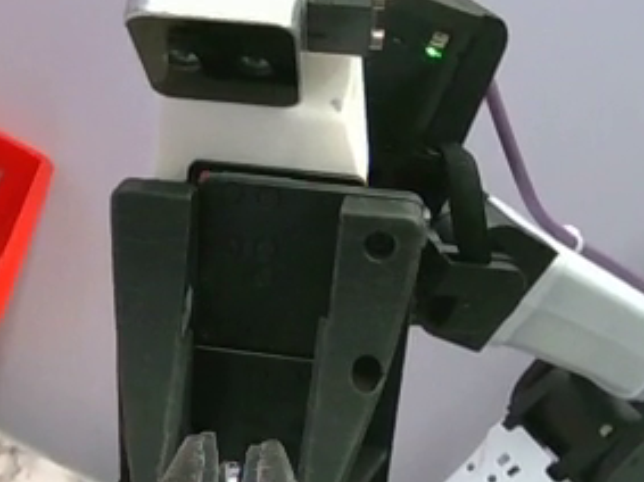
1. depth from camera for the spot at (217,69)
229mm
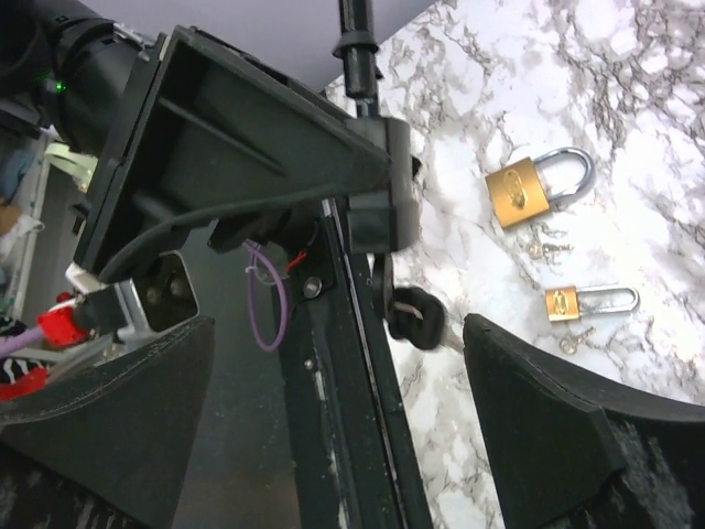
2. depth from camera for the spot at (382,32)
672mm
